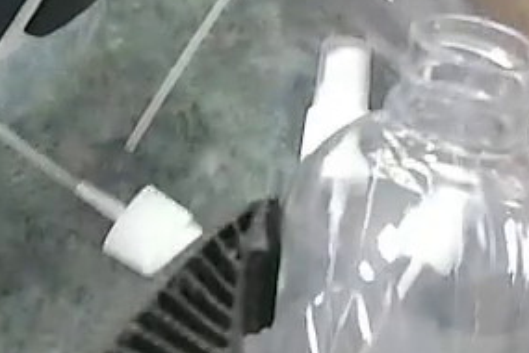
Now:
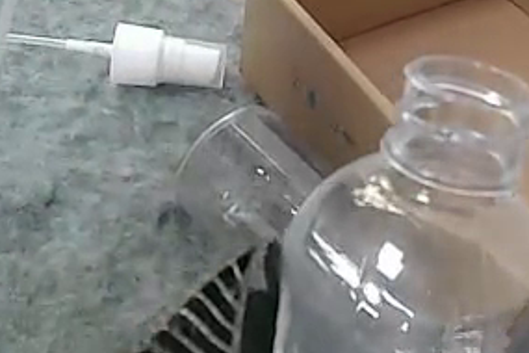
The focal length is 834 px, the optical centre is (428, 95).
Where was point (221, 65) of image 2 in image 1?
out of view
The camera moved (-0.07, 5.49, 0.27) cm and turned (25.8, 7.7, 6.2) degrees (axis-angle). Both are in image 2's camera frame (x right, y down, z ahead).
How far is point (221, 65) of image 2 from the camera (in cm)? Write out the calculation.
Match in image 1: out of view, so can't triangulate
Depth ≈ 32.7 cm
